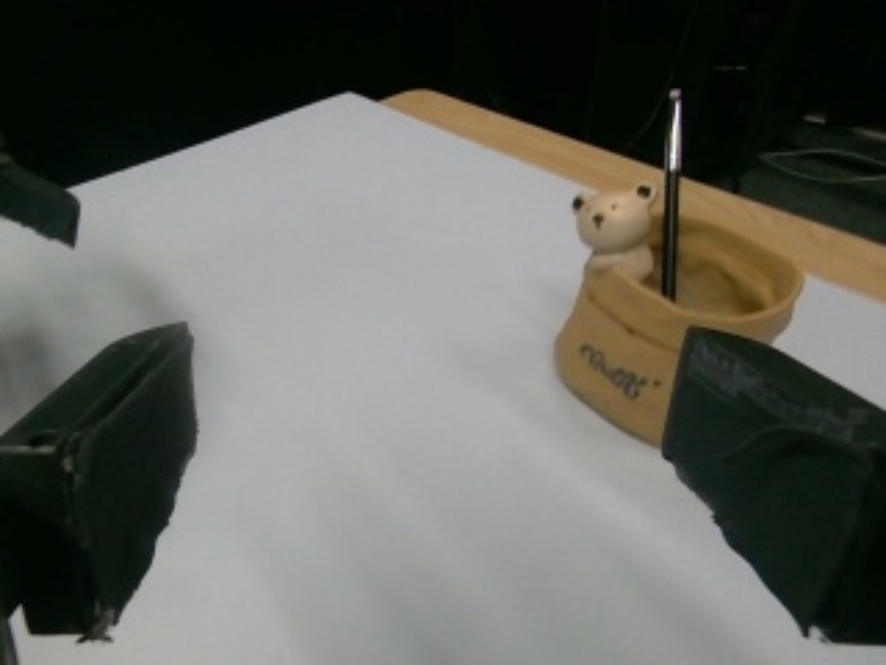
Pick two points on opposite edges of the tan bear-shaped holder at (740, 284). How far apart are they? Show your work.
Physical size ~ 9.5 cm
Edge pixels: (579, 395), (748, 242)
Apparent size = sqrt((748 - 579)**2 + (395 - 242)**2) = 228 px
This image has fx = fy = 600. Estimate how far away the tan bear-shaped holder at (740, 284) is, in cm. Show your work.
Distance from the camera = focal length * physical size / apparent size = 600 * 9.5 / 228 = 25.0 cm
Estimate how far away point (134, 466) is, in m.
0.07
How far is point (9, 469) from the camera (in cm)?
6.3
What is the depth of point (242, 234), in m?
0.43
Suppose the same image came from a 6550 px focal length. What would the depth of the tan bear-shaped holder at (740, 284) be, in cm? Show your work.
Distance from the camera = focal length * physical size / apparent size = 6550 * 9.5 / 228 = 272.9 cm
